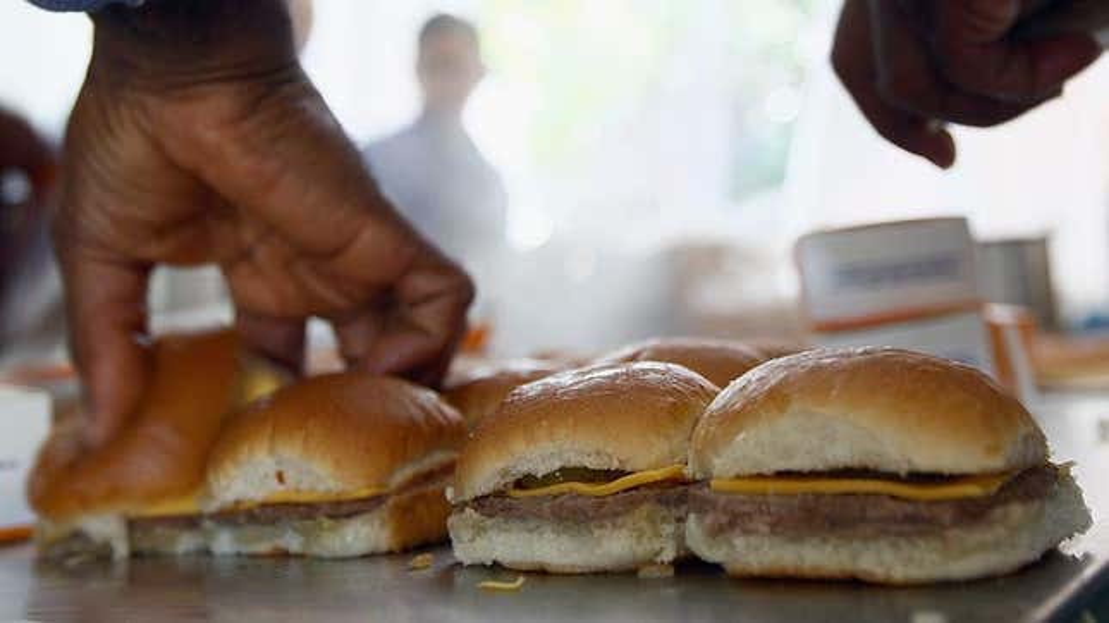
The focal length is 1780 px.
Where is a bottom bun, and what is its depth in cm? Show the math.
Position in the image: (906, 551)
Edges: (697, 555), (1089, 524)
Apparent span = sqrt((1089 - 697)^2 + (555 - 524)^2) = 393 px
Physical span ≈ 7.2 cm
Distance = focal length * physical span / apparent span = 1780 * 7.2 / 393 = 32.6 cm
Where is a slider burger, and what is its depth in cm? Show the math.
Position in the image: (876, 474)
Edges: (690, 463), (1075, 484)
Apparent span = sqrt((1075 - 690)^2 + (484 - 463)^2) = 386 px
Physical span ≈ 7.1 cm
Distance = focal length * physical span / apparent span = 1780 * 7.1 / 386 = 32.7 cm
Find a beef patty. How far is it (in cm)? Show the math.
Position in the image: (858, 510)
Edges: (693, 513), (1054, 486)
Apparent span = sqrt((1054 - 693)^2 + (513 - 486)^2) = 362 px
Physical span ≈ 6.7 cm
Distance = focal length * physical span / apparent span = 1780 * 6.7 / 362 = 32.9 cm
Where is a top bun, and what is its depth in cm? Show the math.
Position in the image: (865, 417)
Edges: (697, 427), (1030, 417)
Apparent span = sqrt((1030 - 697)^2 + (427 - 417)^2) = 333 px
Physical span ≈ 6.2 cm
Distance = focal length * physical span / apparent span = 1780 * 6.2 / 333 = 33.1 cm
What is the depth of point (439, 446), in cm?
43.0
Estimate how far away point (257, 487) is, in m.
0.431
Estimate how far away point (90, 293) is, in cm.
46.4
